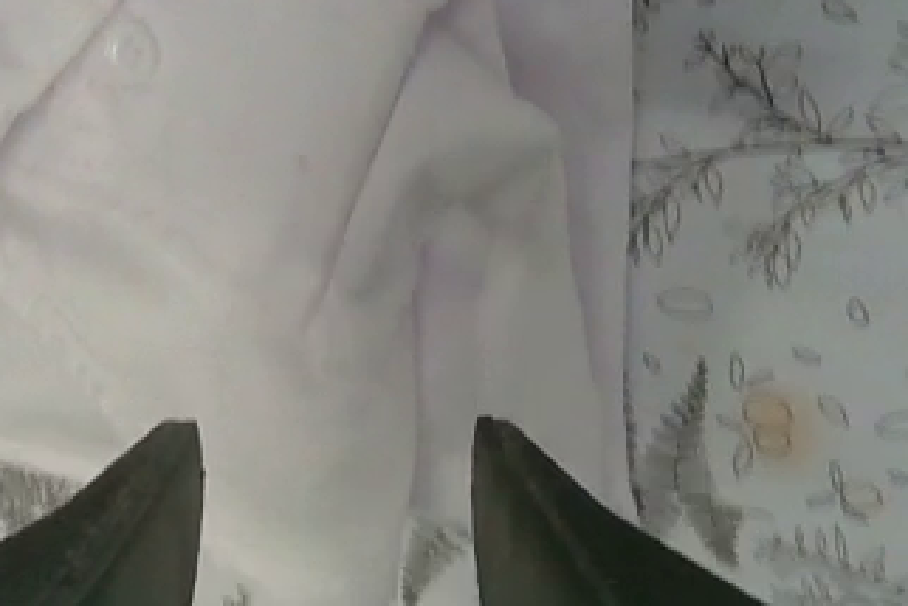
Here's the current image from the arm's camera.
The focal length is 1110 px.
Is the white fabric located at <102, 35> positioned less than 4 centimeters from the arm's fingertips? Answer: No
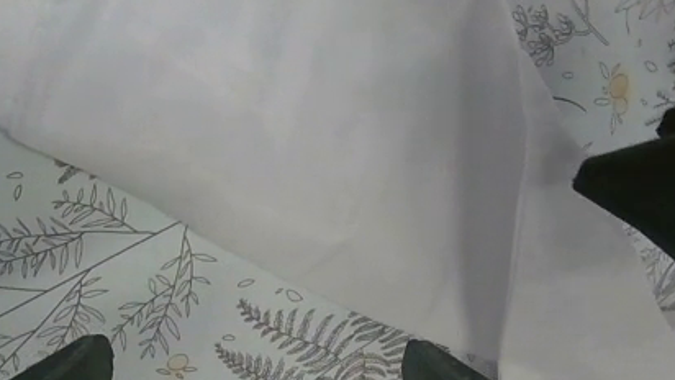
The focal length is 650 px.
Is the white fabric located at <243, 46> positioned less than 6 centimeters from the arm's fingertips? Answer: No
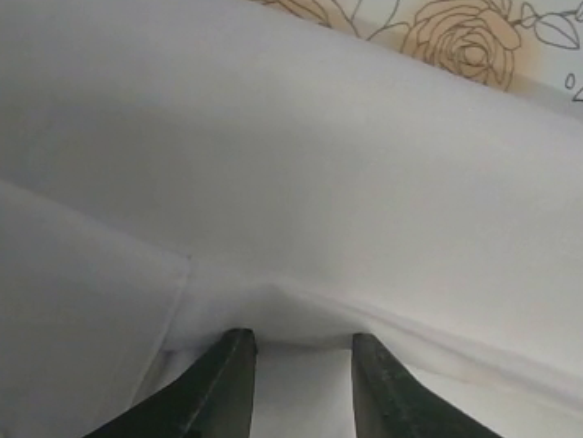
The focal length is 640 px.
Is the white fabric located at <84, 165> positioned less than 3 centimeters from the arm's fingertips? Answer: No
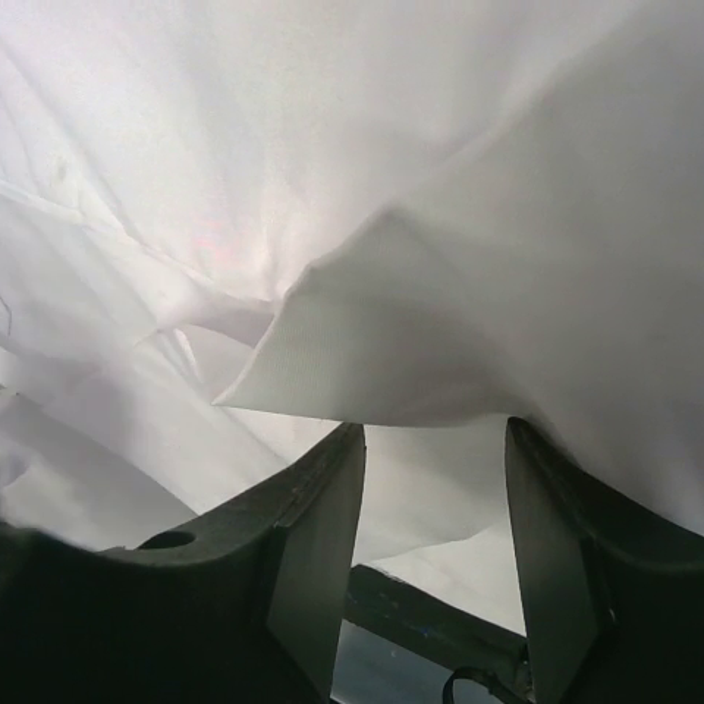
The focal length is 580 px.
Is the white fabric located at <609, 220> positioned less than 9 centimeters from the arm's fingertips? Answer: Yes
